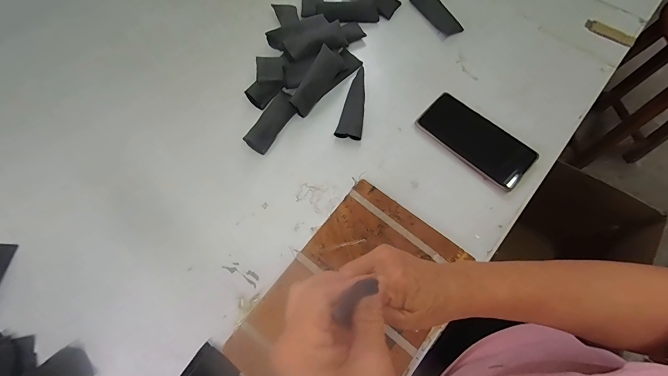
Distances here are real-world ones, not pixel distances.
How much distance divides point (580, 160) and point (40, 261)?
1.57m

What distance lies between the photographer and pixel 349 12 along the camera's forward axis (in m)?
0.55

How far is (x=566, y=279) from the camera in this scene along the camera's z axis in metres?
0.28

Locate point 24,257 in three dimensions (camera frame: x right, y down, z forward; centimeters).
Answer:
(-41.5, 9.3, 42.8)

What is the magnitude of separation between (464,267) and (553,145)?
0.33 m

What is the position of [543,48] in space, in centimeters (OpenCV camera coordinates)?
(35.4, -23.5, 54.0)

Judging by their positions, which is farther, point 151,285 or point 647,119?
point 647,119

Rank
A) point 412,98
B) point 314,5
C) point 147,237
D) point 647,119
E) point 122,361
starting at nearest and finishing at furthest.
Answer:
1. point 122,361
2. point 147,237
3. point 412,98
4. point 314,5
5. point 647,119

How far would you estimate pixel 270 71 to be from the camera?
49.0 centimetres

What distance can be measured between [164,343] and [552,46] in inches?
28.67

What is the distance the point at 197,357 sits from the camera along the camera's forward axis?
0.38 metres

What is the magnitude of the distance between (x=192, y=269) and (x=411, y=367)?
0.975 ft

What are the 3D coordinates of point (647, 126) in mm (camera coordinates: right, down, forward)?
(1262, -246, 1283)

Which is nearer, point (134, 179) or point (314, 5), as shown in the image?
point (134, 179)

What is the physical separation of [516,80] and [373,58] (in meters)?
0.25

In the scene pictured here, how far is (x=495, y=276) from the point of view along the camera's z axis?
0.900 ft

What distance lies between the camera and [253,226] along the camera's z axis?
0.44m

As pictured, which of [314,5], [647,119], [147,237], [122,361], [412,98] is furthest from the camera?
[647,119]

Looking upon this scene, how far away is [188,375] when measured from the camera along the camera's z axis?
367 mm

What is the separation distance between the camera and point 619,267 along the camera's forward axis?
28.1 cm

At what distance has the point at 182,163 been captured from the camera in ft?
1.54

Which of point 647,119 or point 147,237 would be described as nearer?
point 147,237

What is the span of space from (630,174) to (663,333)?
1329 millimetres
